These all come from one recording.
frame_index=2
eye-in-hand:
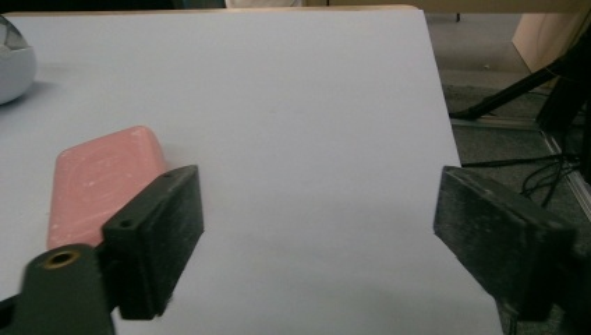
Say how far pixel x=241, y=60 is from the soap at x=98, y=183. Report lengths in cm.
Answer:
Around 19.3 centimeters, point to point.
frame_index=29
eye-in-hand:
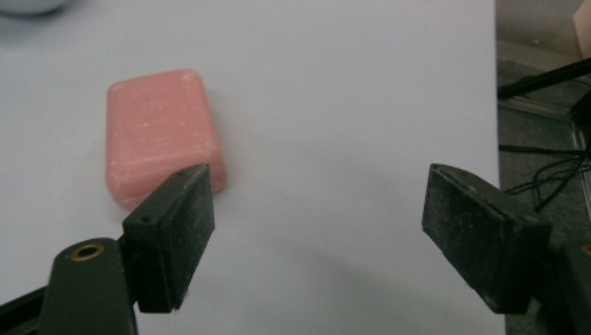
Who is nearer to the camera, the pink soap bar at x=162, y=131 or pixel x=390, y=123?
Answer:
That would be the pink soap bar at x=162, y=131.
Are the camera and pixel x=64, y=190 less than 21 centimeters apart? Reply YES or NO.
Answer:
YES.
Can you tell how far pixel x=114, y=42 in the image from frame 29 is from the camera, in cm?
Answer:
24.2 centimeters or so.
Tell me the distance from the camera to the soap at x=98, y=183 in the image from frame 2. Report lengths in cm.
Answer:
The camera is 14.1 centimeters from the soap at x=98, y=183 in the image from frame 2.
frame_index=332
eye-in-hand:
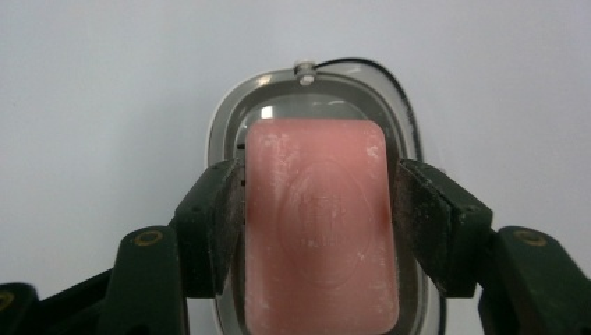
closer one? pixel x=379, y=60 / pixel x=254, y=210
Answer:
Should be pixel x=254, y=210.
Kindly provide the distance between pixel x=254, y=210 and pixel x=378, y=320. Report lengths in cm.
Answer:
Looks like 4.8 centimeters.
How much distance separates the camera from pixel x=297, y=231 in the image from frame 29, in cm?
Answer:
The camera is 14.3 centimeters from pixel x=297, y=231 in the image from frame 29.
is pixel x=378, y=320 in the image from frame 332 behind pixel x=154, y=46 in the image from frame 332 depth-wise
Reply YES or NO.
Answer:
NO.
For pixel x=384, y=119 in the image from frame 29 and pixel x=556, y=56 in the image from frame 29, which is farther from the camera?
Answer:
Pixel x=556, y=56 in the image from frame 29 is farther.
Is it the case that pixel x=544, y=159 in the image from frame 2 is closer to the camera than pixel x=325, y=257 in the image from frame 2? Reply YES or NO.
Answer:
NO.
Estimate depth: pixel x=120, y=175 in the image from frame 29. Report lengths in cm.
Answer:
It's 13.1 centimeters away.
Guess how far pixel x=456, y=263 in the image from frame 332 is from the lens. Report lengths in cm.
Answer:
6.6 centimeters from the camera.
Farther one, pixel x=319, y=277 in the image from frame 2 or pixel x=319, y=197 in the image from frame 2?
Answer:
Pixel x=319, y=197 in the image from frame 2 lies farther out.
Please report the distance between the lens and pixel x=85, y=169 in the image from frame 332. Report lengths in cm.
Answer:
It's roughly 17.8 centimeters from the lens.
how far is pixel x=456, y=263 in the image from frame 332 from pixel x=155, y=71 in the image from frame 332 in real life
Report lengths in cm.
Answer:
Roughly 19.1 centimeters.
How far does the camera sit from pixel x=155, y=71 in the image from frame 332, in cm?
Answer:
18.8 centimeters from the camera.
